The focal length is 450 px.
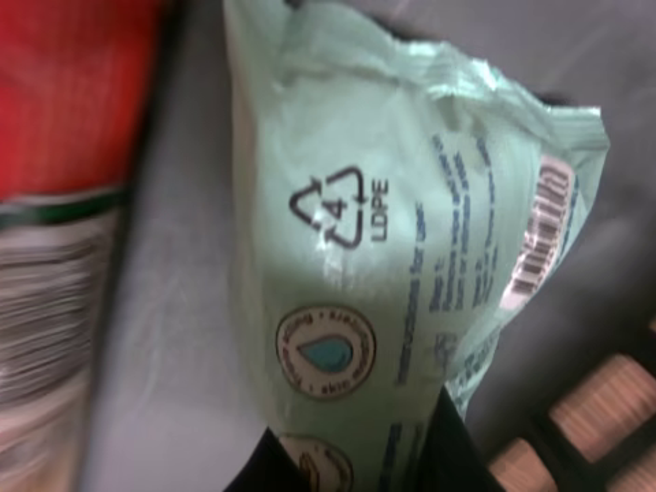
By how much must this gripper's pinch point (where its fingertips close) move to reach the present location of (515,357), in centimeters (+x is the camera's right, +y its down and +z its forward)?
(4.8, -0.3, 2.7)

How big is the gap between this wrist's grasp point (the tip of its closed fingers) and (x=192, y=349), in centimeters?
4.6

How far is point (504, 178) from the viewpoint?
8.1 cm

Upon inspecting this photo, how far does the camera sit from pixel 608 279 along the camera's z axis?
112 millimetres

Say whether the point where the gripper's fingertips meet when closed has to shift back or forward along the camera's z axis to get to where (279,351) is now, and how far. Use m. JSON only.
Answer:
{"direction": "back", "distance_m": 0.026}

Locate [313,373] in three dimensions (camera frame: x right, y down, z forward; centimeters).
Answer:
(-0.2, 2.0, 6.9)

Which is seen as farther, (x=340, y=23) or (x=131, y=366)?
(x=131, y=366)

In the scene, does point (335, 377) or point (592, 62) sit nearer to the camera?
point (335, 377)

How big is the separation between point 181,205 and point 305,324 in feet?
0.16

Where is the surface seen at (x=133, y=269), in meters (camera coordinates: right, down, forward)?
(-0.045, 0.006, 0.105)

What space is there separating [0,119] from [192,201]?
4.0 centimetres

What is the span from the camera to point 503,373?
123 millimetres

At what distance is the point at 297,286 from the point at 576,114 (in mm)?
76

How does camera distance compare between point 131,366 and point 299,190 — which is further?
point 131,366

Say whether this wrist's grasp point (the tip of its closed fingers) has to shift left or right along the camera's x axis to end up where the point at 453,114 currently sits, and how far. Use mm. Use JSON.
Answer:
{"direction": "right", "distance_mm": 19}

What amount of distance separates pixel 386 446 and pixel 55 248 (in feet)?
0.21

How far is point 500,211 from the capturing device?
0.08m

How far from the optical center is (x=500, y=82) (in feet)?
0.30

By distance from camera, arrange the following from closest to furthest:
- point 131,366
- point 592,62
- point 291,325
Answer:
point 291,325
point 592,62
point 131,366

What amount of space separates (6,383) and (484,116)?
103 millimetres

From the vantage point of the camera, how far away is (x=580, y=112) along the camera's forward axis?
0.10 m

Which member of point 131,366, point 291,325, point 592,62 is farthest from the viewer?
point 131,366

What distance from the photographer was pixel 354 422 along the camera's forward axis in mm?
69

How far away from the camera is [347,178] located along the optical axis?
69 millimetres

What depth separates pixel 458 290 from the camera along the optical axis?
0.239ft

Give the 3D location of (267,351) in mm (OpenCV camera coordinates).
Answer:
(-9, 16, 69)

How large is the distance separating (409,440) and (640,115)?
0.301 feet
